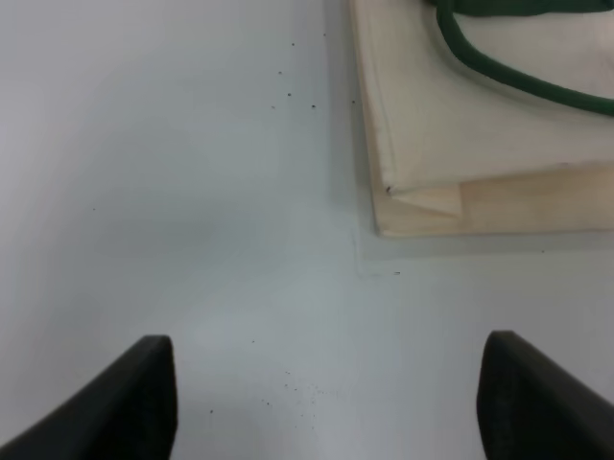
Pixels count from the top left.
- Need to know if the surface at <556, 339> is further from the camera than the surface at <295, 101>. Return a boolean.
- false
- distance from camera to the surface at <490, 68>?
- 0.453 metres
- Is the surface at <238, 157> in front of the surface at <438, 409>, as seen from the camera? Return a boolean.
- false
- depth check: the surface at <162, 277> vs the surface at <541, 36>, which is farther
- the surface at <541, 36>
